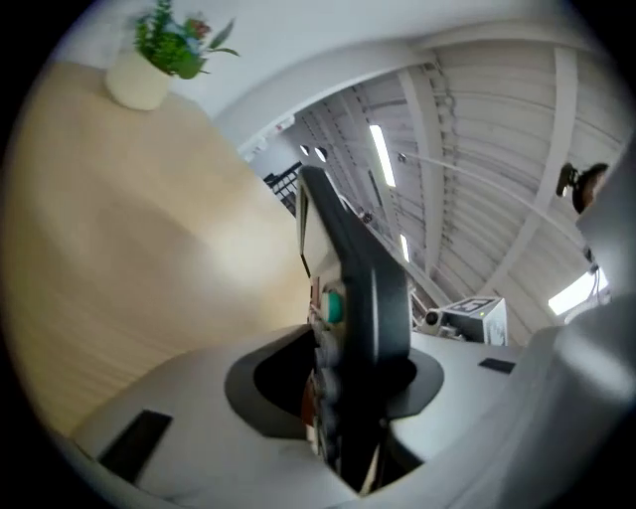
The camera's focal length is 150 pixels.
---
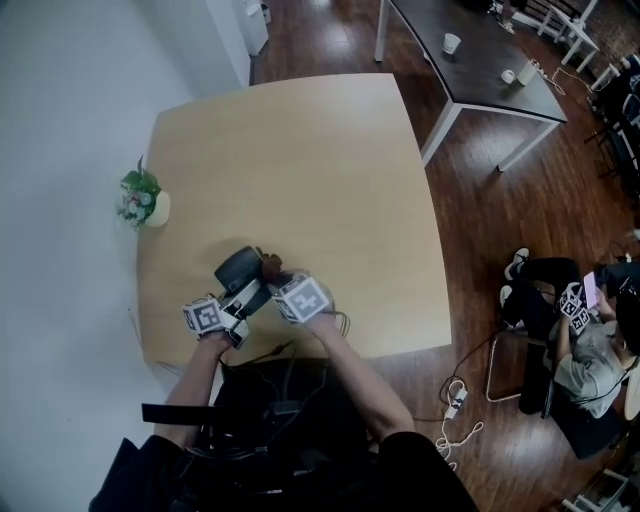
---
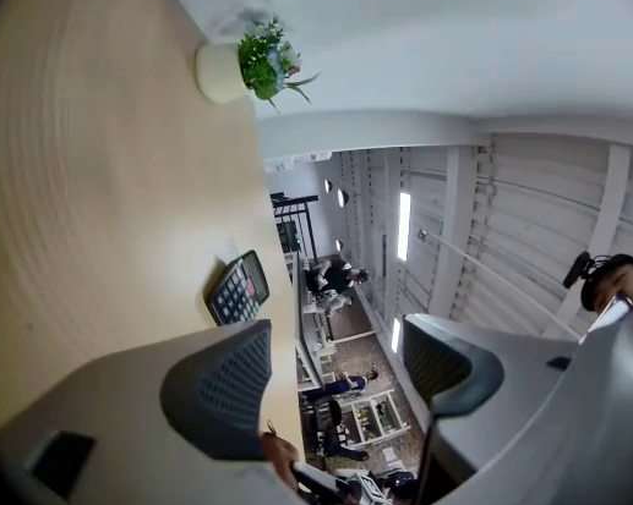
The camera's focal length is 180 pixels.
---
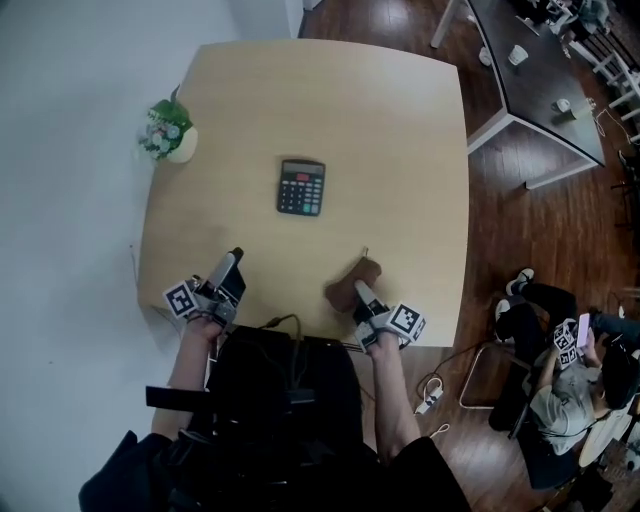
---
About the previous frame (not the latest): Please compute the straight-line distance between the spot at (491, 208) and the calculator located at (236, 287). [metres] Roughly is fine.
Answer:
2.51
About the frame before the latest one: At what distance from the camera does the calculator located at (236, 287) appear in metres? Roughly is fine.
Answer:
0.28
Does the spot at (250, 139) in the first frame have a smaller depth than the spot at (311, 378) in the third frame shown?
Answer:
yes
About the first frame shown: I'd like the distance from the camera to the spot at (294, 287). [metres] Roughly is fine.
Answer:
0.33
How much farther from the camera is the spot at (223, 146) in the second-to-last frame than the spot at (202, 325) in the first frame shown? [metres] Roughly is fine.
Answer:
0.23
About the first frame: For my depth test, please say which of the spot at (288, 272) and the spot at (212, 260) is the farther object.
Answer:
spot at (288, 272)
